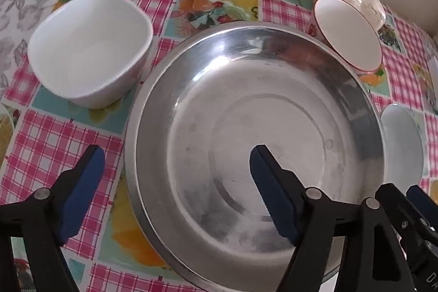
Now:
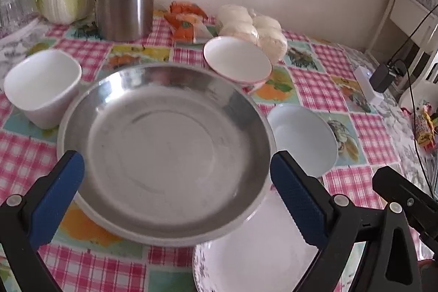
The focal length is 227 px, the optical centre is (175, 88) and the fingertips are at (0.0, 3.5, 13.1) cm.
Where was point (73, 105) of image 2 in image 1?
[152, 76]
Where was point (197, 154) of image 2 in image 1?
[306, 163]
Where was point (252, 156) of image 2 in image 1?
[361, 169]
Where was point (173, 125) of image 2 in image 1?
[282, 119]
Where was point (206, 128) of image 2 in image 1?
[316, 124]
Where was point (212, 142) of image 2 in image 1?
[323, 145]
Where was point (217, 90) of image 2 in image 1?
[330, 73]
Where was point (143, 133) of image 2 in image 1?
[242, 125]
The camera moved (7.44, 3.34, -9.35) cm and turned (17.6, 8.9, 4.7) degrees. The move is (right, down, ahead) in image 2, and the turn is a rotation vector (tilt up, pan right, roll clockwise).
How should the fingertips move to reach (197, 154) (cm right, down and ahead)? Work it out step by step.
Same point in image 1: (306, 163)
Lens distortion: too large to triangulate
Estimated depth ≈ 25.5 cm
Right of the camera ≈ 2.5 cm
Down from the camera ≈ 7.7 cm
From the fingertips = (right, down, depth) - fingertips = (2.5, 7.7, 25.5) - (0.0, 3.5, 13.1) = (2.5, 4.2, 12.4) cm
Between the fingers? no
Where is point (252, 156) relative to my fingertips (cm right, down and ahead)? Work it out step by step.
Same point in image 1: (361, 169)
Lens distortion: too large to triangulate
Estimated depth ≈ 24.3 cm
Right of the camera ≈ 8.8 cm
Down from the camera ≈ 7.9 cm
From the fingertips = (right, down, depth) - fingertips = (8.8, 7.9, 24.3) - (0.0, 3.5, 13.1) = (8.8, 4.4, 11.2) cm
Between the fingers? no
